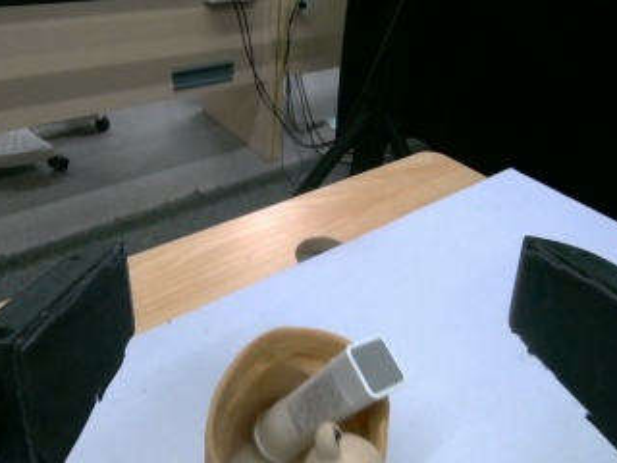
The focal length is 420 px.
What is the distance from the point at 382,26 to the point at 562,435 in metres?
1.20

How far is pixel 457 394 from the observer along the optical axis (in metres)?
0.25

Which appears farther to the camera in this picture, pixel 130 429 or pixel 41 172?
pixel 41 172

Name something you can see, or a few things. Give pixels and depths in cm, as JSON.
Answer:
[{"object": "holder", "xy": [255, 384], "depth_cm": 18.2}, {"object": "square cap", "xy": [342, 381], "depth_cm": 14.9}]

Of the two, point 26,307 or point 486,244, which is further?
point 486,244

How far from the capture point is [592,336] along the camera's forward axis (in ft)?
0.25

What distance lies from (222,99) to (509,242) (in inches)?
64.22

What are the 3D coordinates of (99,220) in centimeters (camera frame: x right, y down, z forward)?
(-68.8, -3.5, 131.9)

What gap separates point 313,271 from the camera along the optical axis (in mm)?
322

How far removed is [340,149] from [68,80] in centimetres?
82.8

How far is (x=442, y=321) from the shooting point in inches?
11.67

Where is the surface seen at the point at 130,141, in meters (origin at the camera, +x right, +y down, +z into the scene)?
(-0.766, -0.385, 1.732)

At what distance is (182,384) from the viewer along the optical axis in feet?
0.78

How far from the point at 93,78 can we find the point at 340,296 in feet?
3.67

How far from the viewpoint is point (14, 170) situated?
1.49m

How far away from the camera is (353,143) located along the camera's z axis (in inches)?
55.29

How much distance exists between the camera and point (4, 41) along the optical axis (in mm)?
944

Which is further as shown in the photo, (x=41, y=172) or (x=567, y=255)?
(x=41, y=172)
